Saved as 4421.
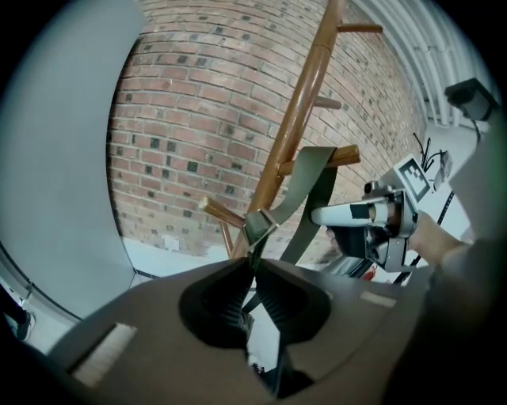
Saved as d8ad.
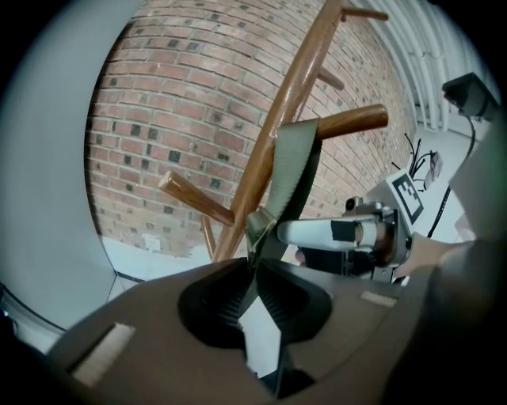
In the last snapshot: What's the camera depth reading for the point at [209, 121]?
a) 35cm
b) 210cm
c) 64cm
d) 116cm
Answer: a)
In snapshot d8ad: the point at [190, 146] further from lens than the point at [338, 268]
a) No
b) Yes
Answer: b)
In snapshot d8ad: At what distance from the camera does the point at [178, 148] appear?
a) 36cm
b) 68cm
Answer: a)
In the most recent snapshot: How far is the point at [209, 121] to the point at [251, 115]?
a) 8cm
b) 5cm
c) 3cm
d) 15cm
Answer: d)
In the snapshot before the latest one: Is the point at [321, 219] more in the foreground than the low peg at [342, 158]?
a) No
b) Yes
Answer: a)
